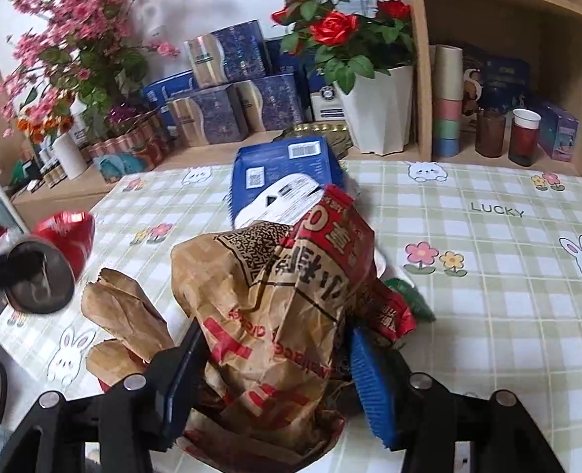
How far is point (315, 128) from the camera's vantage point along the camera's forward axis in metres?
0.788

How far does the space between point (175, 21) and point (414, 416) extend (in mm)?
1154

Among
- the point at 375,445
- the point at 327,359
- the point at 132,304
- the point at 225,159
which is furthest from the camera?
the point at 225,159

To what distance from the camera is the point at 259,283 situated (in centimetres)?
10.8

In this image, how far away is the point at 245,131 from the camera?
2.737ft

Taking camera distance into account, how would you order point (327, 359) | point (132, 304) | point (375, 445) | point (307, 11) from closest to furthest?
point (327, 359) < point (132, 304) < point (375, 445) < point (307, 11)

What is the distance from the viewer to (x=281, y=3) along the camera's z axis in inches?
27.44

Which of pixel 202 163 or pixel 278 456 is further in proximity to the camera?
pixel 202 163

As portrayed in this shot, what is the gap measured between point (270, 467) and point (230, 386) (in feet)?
0.113

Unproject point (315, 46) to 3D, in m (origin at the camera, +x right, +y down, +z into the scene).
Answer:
(0.047, -0.344, 0.474)

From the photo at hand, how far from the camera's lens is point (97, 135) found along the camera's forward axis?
97.6 centimetres

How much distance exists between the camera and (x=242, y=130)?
0.824 meters

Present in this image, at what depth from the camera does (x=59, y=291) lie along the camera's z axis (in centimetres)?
15.0

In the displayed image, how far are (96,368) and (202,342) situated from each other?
2.77 inches

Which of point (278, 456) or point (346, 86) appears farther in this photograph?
point (346, 86)

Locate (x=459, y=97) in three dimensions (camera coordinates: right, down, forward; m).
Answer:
(0.330, -0.274, 0.485)

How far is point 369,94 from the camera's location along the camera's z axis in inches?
20.20

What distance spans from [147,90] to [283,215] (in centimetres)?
89.2

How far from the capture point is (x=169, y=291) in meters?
0.373

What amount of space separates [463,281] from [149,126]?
87.6 centimetres

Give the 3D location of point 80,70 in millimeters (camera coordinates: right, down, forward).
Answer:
(-687, -565, 719)

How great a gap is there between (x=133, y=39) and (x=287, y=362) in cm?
120.9

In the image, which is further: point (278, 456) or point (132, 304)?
point (132, 304)
